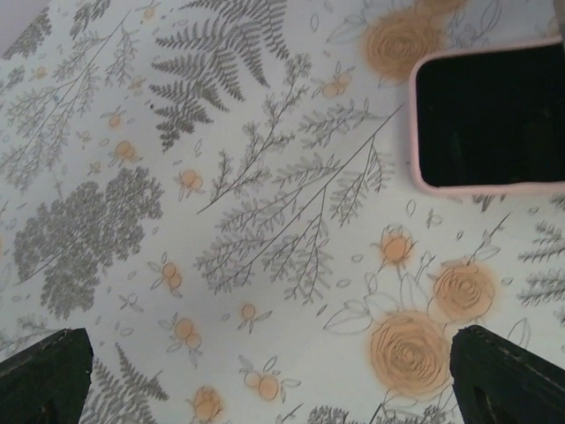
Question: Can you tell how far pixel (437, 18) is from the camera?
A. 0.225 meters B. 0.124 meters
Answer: A

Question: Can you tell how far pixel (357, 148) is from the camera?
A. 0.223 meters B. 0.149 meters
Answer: A

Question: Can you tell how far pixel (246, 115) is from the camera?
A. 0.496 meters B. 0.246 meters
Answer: B

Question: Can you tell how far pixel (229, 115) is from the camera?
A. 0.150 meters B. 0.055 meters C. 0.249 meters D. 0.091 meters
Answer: C

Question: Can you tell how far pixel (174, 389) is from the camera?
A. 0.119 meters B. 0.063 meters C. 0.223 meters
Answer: C

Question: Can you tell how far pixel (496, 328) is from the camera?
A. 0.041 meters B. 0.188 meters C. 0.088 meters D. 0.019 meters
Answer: B

